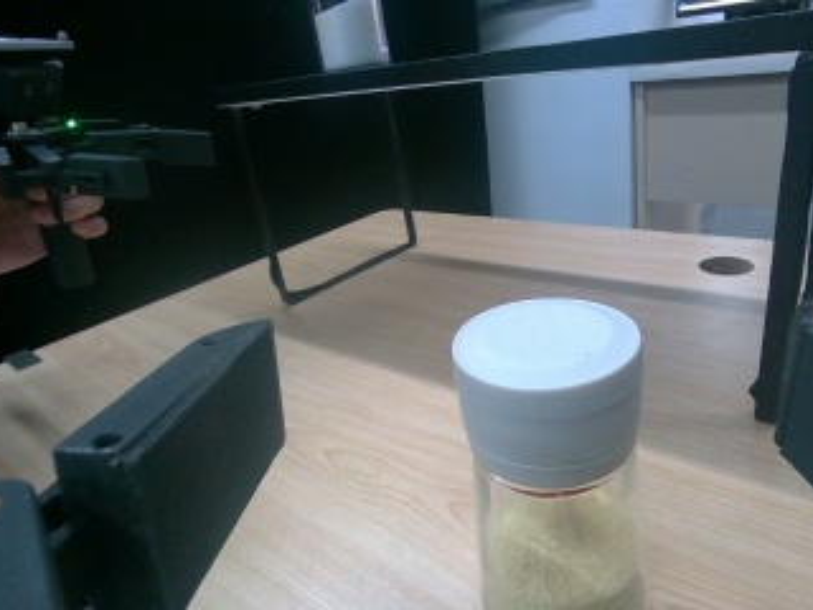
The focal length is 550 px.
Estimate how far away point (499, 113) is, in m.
2.068
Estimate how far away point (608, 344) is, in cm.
19.6
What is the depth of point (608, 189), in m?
1.917
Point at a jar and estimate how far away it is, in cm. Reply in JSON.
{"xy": [544, 349], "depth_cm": 19.9}
